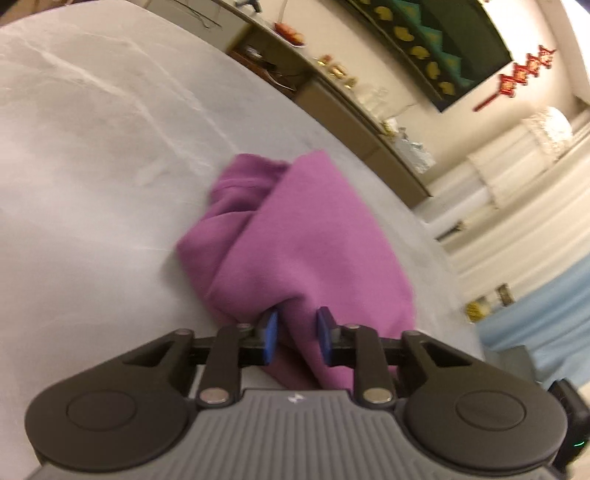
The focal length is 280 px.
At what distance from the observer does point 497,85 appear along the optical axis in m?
1.35

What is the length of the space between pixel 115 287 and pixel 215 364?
0.345ft

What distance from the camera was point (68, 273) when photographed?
11.8 centimetres

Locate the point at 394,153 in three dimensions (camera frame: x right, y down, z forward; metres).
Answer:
(0.600, -0.618, 1.577)

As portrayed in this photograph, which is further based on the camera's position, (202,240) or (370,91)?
(370,91)

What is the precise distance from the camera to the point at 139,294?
147mm

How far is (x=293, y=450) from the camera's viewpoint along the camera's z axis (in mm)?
47

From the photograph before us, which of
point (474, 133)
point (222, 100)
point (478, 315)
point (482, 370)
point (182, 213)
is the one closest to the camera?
point (482, 370)

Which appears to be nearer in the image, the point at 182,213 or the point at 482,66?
the point at 182,213

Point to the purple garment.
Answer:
(295, 236)

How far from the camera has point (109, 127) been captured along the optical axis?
18.0cm

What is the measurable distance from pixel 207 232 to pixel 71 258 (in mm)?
90

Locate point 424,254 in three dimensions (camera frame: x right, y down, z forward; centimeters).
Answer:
(31.5, 0.5, 64.1)

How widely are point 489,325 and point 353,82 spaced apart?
6.336 ft

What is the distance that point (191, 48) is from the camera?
0.35 meters

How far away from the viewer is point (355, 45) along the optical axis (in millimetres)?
1336

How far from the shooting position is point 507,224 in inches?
64.18

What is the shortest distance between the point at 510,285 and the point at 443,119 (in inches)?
50.68
